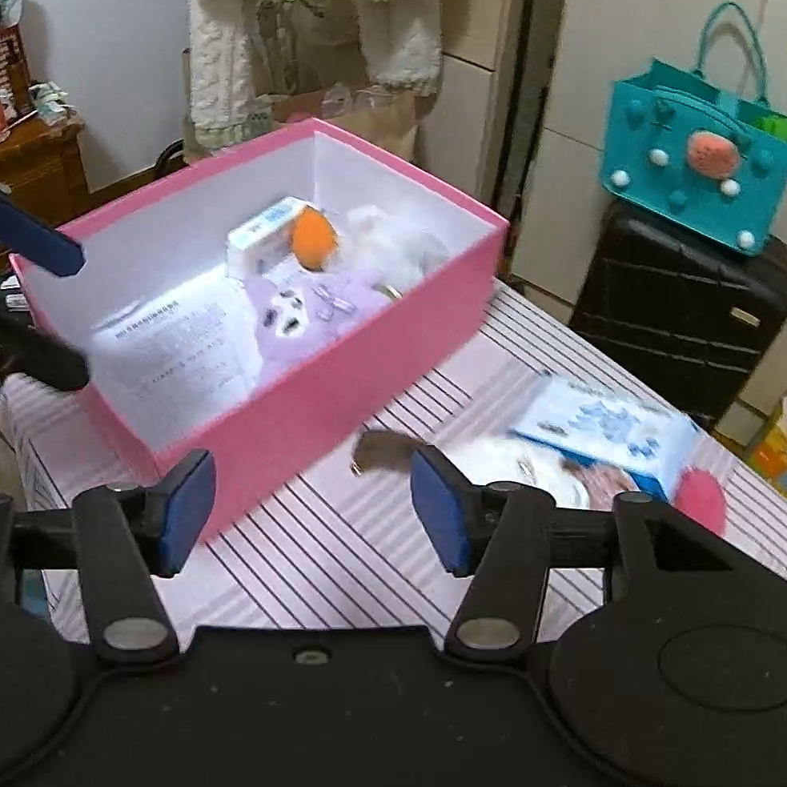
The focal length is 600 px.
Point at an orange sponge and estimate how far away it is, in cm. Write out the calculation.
Position in the image: (312, 237)
Edge pixels: (297, 260), (327, 218)
Size in pixels = sqrt((327 - 297)^2 + (260 - 218)^2) = 52 px
Real size ≈ 4.3 cm
Distance from the camera = focal length * real size / size in pixels = 600 * 4.3 / 52 = 49.6 cm
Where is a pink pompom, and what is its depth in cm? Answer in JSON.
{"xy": [700, 502], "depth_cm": 30.5}
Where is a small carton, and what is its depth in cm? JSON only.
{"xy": [263, 242], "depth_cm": 48.8}
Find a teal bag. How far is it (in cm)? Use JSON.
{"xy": [703, 157], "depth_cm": 67.4}
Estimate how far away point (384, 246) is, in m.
0.443
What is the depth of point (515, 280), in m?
1.293
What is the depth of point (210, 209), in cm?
46.8
